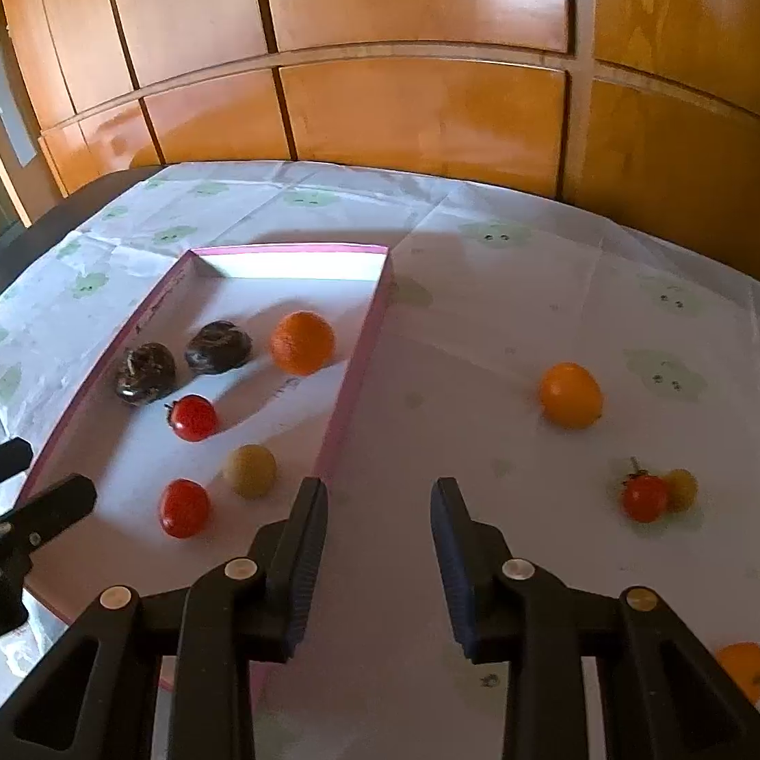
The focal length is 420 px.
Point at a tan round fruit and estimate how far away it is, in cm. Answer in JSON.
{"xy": [252, 466], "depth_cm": 19.7}
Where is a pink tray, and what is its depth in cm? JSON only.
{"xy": [119, 444], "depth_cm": 23.7}
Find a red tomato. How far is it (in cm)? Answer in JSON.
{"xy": [183, 503], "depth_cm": 18.6}
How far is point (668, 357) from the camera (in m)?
0.247
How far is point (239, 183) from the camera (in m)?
0.493
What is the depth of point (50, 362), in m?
0.313
